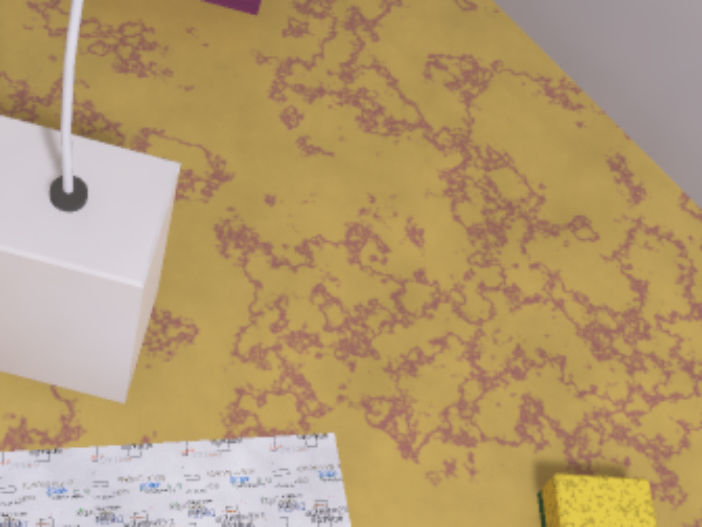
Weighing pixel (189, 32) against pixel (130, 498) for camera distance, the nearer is pixel (130, 498).
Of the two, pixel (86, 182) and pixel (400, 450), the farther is pixel (400, 450).
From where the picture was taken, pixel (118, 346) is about 65.3 cm away.
